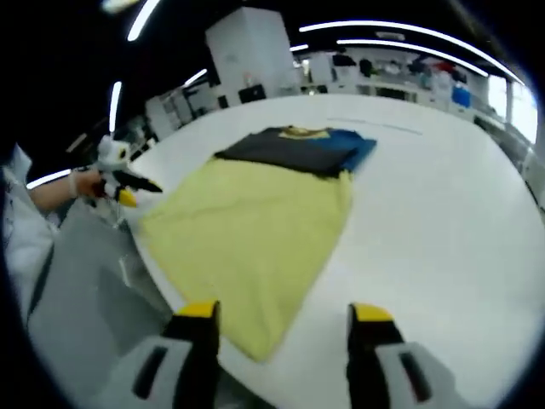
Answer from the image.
* **yellow-green sheet pixel:** (247,239)
* **dark folded garment pixel:** (294,149)
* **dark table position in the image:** No dark table visible
* **range the point at (351,198) to the point at (261,278):** 5.4 inches
